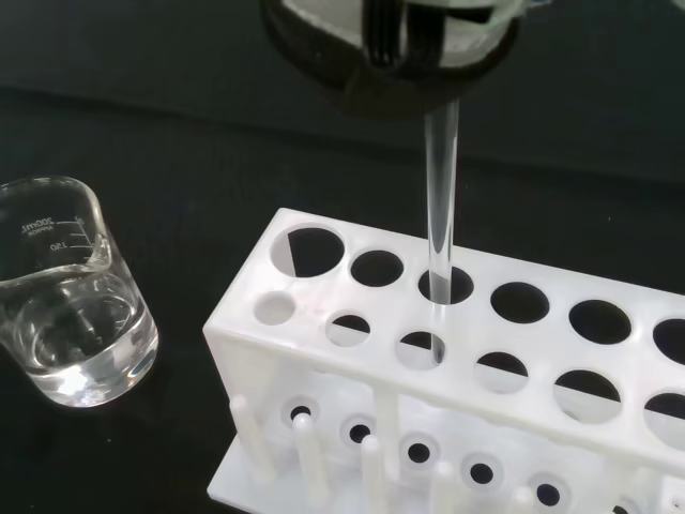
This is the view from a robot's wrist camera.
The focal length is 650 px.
I want to know how far the surface at column 666, row 271 is from the surface at column 419, row 386. (Unit: mm) Answer in JSON.
=> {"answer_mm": 211}
The surface at column 17, row 61 further away than the surface at column 637, row 283? Answer in JSON.
=> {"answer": true}
Find how much deeper the surface at column 340, row 416 is than the surface at column 419, row 386 in this image. (Unit: mm) Answer in JSON.
=> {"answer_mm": 89}
Camera-to-surface at column 78, row 122 range? (Unit: mm) Answer in JSON.
=> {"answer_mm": 502}
In three-dimensional space, how far apart are the surface at column 146, row 437 and the surface at column 17, row 61? (Unit: mm) Answer in JSON.
=> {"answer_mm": 404}
